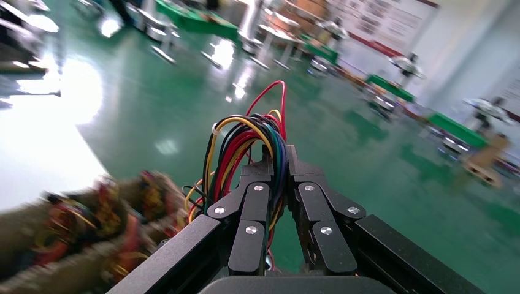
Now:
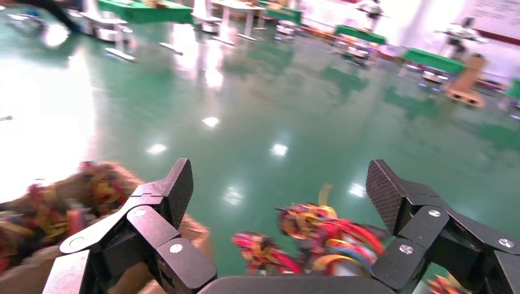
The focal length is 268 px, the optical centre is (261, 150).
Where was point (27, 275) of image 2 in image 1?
[82, 267]
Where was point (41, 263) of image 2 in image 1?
[97, 257]
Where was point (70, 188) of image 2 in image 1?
[128, 192]
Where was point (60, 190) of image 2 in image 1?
[120, 192]
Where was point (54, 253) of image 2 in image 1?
[109, 250]
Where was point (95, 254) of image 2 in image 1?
on the gripper
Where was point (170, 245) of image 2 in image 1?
on the gripper
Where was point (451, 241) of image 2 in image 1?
on the gripper
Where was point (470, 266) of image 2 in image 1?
on the gripper
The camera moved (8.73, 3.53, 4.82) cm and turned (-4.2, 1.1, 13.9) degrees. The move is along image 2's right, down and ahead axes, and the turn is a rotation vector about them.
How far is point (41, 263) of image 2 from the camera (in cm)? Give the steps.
In image 1: (97, 257)
Lens distortion: small
With the camera's turn undone = (97, 257) rotated by (4.2, -1.1, -13.9) degrees = (123, 272)
Shift in x = 123 - 41 = 82 px
Pixels from centre = 123 - 261 = -138 px
Depth = (focal length × move right - pixels from centre × move ahead) / shift = (268 × 8.73 - (-138) × 4.82) / 82 = (2339.64 - (-665.16)) / 82 = 3004.8 / 82 = 36.6 cm
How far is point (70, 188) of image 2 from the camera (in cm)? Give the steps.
In image 1: (128, 192)
Lens distortion: small
With the camera's turn undone = (128, 192) rotated by (4.2, -1.1, -13.9) degrees = (135, 204)
Shift in x = 135 - 70 = 65 px
Pixels from centre = 135 - 261 = -126 px
Depth = (focal length × move right - pixels from centre × move ahead) / shift = (268 × 8.73 - (-126) × 4.82) / 65 = (2339.64 - (-607.32)) / 65 = 2946.96 / 65 = 45.3 cm
